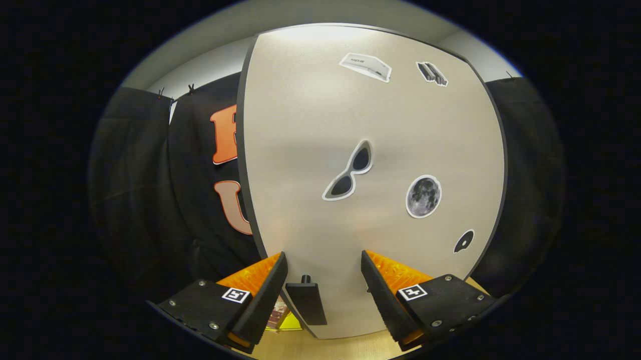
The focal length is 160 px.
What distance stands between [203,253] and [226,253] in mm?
131

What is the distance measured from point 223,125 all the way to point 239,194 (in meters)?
0.332

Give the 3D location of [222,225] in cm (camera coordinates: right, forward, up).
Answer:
(-45.1, 60.5, -19.8)

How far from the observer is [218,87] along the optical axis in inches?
18.72

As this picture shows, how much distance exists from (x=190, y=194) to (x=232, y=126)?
0.400 m

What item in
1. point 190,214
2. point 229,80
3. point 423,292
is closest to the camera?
point 423,292

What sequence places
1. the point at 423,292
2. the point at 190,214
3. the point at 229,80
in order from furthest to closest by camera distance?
the point at 190,214, the point at 229,80, the point at 423,292

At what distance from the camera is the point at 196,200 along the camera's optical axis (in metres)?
0.566

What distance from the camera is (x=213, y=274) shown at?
1.910 feet

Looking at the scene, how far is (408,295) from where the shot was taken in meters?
0.062

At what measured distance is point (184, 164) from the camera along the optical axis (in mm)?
528

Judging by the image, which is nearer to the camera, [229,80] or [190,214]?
[229,80]

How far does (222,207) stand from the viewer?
58.9 cm

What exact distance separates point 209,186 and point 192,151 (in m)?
0.203

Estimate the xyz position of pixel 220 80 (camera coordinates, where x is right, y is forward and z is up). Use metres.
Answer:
(-0.473, 0.468, 0.553)

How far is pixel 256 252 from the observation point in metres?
0.646

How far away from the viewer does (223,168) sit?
559 millimetres

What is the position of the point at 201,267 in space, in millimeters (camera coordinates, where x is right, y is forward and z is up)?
(-619, 544, -468)

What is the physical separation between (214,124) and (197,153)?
6.40 inches

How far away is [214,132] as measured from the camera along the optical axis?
52.2 cm

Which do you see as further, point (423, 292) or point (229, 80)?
point (229, 80)

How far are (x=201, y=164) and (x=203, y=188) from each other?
11.8 cm
